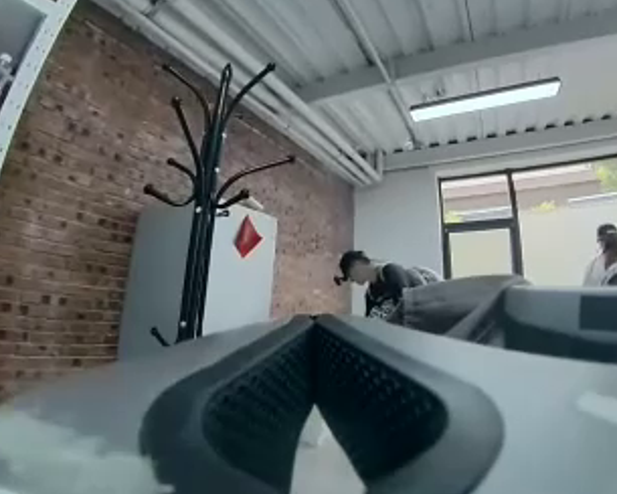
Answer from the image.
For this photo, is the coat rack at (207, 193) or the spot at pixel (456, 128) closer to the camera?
coat rack at (207, 193)
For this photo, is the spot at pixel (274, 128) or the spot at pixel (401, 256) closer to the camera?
spot at pixel (274, 128)
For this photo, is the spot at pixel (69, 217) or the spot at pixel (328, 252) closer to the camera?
spot at pixel (69, 217)
